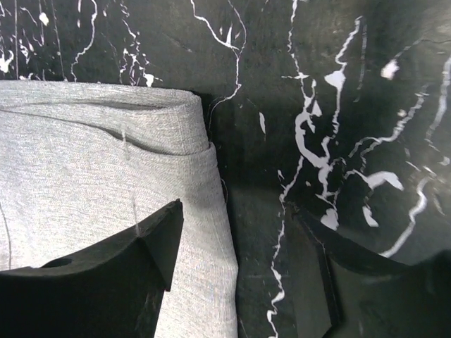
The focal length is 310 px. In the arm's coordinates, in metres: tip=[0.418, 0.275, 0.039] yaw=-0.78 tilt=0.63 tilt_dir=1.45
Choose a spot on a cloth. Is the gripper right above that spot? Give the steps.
Cloth: at (77, 154)
Spot straight below the gripper: (248, 190)
Error right in the picture ≈ -0.118 m
Error up in the picture ≈ 0.008 m
Picture right, in the arm's axes = (cos(yaw), sin(yaw)) = (cos(-0.78), sin(-0.78)) = (0.711, -0.703)
Picture up, in the arm's axes = (-sin(yaw), cos(yaw)) = (0.703, 0.711)
Move = error right · picture right + error up · picture up = -0.118 · (0.711, -0.703) + 0.008 · (0.703, 0.711) = (-0.078, 0.089) m
Target = tip + move = (0.418, 0.275) + (-0.078, 0.089) = (0.340, 0.364) m
Distance to move = √((-0.078)² + 0.089²) = 0.118 m
Lined up (within 0.02 m)? 0.118 ≥ 0.02, so no
